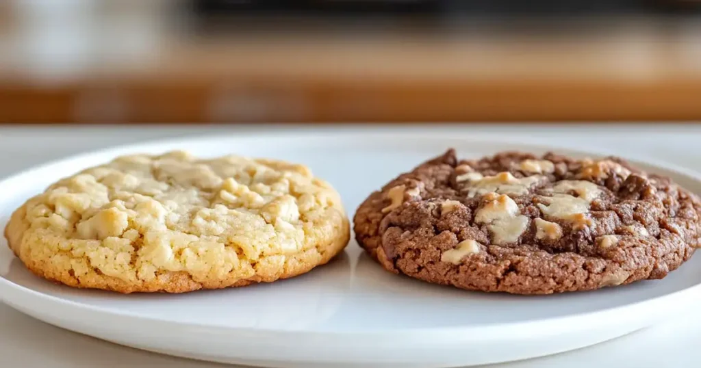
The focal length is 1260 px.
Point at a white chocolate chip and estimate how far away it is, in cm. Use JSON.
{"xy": [498, 183], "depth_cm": 29.3}
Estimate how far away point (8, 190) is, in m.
0.32
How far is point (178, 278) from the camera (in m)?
0.27
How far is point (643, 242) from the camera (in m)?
0.27
